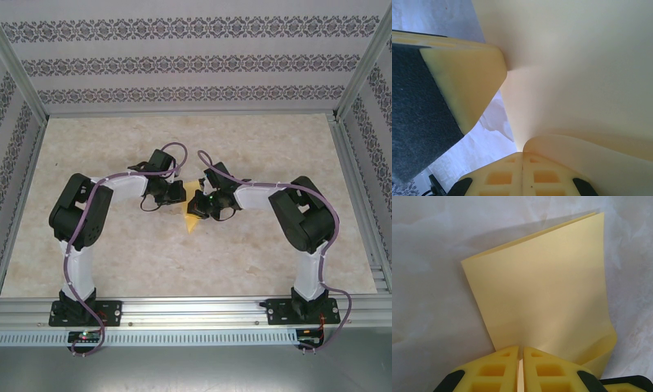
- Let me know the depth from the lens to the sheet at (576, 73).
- approx. 2.5 inches
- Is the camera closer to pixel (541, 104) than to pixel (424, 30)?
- yes
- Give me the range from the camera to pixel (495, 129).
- approx. 4.7 inches
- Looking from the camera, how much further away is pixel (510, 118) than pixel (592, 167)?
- approx. 1.2 inches
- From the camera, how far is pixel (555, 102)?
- approx. 2.9 inches
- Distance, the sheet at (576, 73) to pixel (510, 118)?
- approx. 2.1 inches
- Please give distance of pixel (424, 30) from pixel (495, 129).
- approx. 4.7 inches
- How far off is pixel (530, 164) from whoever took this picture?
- approx. 3.0 inches
